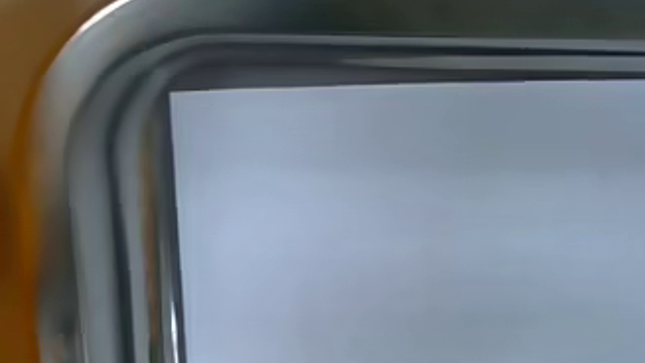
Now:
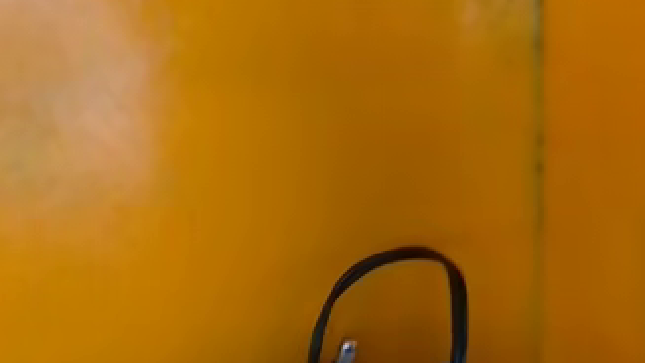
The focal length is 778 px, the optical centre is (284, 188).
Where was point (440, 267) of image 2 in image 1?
out of view
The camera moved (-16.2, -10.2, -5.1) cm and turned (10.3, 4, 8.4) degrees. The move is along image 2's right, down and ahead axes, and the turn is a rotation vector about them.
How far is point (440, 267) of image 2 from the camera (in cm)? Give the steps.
In image 1: out of view, so can't triangulate
Depth by eye ≈ 19.1 cm
